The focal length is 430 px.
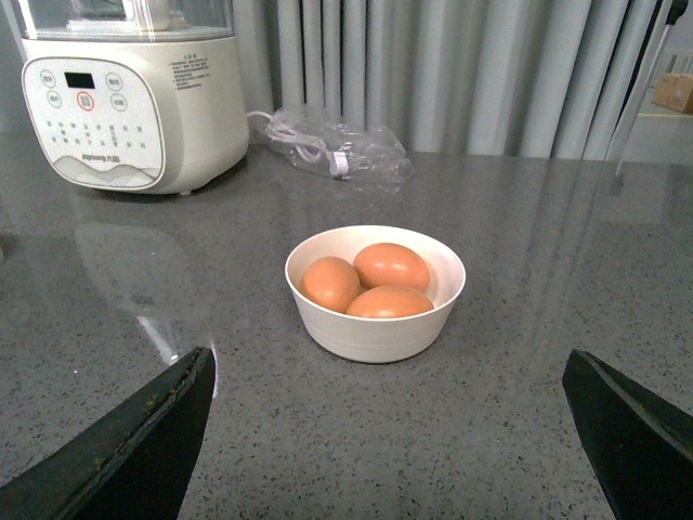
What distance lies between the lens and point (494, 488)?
201mm

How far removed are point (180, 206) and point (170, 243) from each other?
0.291ft

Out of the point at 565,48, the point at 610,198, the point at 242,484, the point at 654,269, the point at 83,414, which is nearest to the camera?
the point at 242,484

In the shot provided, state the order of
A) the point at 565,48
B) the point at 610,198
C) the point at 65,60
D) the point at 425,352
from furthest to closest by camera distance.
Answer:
the point at 565,48
the point at 610,198
the point at 65,60
the point at 425,352

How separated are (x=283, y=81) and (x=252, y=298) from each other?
1.469 feet

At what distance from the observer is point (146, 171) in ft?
1.477

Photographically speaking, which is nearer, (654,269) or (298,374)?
(298,374)

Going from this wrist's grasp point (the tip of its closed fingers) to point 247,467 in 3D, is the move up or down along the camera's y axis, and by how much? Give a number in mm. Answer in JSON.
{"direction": "down", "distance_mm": 76}

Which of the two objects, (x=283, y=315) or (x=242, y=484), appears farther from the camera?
(x=283, y=315)

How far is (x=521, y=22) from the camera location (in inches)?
22.62

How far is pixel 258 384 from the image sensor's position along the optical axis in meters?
0.254

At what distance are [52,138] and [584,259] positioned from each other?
1.781 feet

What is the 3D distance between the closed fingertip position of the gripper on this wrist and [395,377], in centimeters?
16.8

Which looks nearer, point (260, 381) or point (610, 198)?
point (260, 381)

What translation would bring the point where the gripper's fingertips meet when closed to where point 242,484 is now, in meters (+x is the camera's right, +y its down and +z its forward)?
(-0.057, 0.080, 0.100)

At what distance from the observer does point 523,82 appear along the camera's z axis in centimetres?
63.8

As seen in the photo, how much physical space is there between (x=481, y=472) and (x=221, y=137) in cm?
43.3

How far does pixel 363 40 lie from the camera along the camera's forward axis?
609 mm

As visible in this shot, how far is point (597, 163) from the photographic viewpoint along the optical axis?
64.1 centimetres

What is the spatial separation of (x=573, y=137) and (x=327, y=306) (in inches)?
22.00

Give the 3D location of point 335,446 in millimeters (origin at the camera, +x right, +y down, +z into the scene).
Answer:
(-6, 92, 219)

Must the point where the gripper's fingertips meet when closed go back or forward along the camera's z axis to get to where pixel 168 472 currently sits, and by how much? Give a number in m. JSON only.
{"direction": "back", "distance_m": 0.020}

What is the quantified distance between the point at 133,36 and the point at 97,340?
299 mm

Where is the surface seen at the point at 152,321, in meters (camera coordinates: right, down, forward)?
(-0.139, 0.040, 0.305)

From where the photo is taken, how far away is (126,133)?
430 mm

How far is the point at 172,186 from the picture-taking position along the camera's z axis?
0.475 metres

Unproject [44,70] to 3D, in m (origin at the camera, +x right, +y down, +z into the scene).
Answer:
(-0.292, -0.188, 0.412)
